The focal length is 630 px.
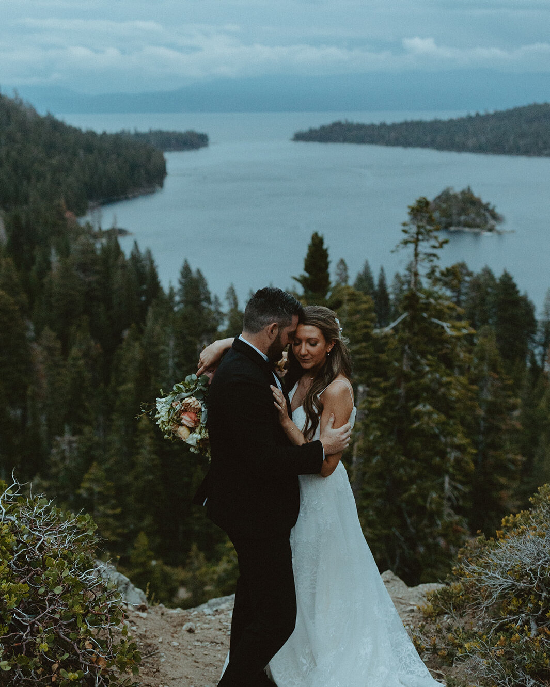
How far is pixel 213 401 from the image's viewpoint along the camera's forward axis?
3947mm

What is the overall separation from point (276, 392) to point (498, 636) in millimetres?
2475

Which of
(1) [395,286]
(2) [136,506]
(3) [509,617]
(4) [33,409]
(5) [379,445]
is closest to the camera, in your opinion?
(3) [509,617]

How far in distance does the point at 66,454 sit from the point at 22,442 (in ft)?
16.6

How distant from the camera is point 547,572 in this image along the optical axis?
448 centimetres

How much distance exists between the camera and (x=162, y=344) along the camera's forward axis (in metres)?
50.7

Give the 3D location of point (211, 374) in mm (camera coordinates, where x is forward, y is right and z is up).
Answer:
(4566, -458, -227)

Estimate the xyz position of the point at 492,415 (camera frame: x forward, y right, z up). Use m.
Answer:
(33.84, 11.61, -3.86)

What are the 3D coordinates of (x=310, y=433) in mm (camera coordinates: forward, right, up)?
(4348, 244, -616)

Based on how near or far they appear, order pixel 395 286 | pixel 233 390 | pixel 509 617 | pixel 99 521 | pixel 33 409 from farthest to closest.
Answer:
pixel 395 286
pixel 33 409
pixel 99 521
pixel 509 617
pixel 233 390

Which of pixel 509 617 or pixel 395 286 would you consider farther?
pixel 395 286

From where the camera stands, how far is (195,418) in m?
4.30

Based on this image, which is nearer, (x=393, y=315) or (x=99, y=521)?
(x=99, y=521)

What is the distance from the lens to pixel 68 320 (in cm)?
6688

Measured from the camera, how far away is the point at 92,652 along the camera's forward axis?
148 inches

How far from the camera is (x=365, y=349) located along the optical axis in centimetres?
2305

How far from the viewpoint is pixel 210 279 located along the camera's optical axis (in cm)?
7912

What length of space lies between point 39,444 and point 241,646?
47.7m

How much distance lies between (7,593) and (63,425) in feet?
165

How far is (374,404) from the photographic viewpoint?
60.5 ft

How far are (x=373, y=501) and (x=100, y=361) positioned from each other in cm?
4643

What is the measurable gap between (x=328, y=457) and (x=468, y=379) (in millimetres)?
28673
